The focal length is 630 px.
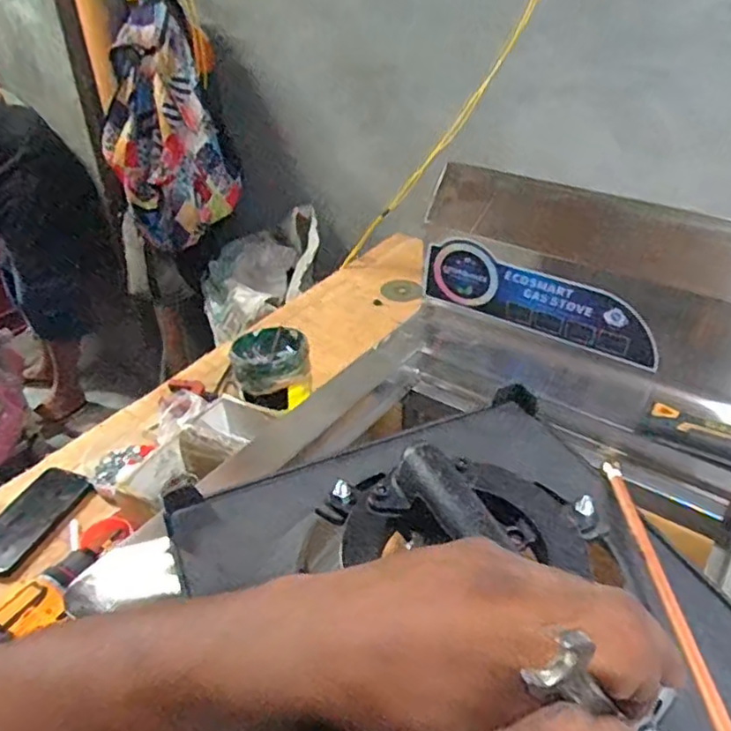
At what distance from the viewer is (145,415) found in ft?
3.295

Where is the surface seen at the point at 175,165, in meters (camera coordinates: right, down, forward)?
(-0.438, -0.462, 1.447)

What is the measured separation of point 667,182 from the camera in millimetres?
1167

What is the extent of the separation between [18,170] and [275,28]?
1.010 metres

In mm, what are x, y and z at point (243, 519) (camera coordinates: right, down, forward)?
(-86, 108, 441)

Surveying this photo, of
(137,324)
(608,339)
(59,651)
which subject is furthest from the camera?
(137,324)

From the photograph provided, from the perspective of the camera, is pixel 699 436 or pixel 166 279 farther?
pixel 166 279

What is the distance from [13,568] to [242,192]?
101.8 cm

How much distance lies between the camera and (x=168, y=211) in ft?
4.823

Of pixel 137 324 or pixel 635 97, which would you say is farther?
pixel 137 324

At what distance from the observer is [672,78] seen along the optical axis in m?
1.066

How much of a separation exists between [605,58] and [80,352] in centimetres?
190.4

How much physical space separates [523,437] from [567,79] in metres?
0.865

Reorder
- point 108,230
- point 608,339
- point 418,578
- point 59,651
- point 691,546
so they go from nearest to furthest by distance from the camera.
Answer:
point 418,578 < point 59,651 < point 691,546 < point 608,339 < point 108,230

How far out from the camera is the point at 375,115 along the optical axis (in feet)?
4.829

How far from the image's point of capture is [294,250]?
1614 millimetres

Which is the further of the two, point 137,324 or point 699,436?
point 137,324

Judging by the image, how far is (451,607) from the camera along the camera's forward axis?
8.76 inches

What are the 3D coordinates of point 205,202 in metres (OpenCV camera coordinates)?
(-0.379, -0.385, 1.479)

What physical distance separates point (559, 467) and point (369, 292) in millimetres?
858

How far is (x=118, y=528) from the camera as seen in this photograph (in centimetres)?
79.9

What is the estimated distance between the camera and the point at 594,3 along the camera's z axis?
1023mm

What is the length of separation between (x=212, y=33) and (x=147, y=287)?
25.36 inches
